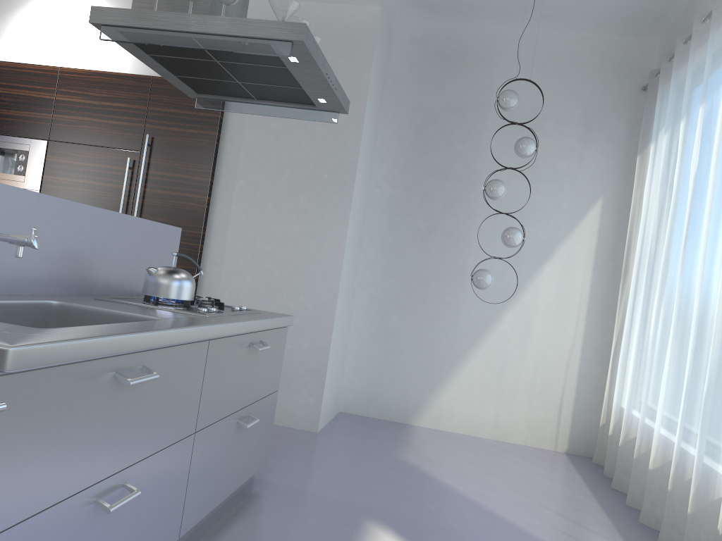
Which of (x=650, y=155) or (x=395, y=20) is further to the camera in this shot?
(x=395, y=20)

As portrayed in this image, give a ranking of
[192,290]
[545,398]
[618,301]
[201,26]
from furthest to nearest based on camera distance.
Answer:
1. [545,398]
2. [618,301]
3. [192,290]
4. [201,26]

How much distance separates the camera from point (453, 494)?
363 cm

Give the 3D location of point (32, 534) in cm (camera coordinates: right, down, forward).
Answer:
(-77, 62, 146)

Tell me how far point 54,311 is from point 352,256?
287cm

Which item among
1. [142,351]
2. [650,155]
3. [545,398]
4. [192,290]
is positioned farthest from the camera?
[545,398]

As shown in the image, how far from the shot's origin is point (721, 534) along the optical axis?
8.57 feet

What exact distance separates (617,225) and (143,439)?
4.36m

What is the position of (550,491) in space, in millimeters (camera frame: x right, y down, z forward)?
(1208, 1411, 3991)

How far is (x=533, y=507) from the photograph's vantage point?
362 cm

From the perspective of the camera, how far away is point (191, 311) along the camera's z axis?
2.68 m

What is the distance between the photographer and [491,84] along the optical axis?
5.37m

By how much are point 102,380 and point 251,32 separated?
57.9 inches

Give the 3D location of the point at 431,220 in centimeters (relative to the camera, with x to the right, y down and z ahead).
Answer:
(61, -44, 540)

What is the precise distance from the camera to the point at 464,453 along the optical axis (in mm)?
4643

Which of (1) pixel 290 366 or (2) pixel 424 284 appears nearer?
(1) pixel 290 366

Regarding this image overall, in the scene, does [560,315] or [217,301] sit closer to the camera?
[217,301]

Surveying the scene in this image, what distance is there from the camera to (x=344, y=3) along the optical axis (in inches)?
185

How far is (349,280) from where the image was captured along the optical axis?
4.99m

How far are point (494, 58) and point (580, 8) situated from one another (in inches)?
31.1

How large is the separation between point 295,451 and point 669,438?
2.23 meters

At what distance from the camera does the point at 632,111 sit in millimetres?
5183

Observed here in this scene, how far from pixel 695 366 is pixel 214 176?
3.49 meters
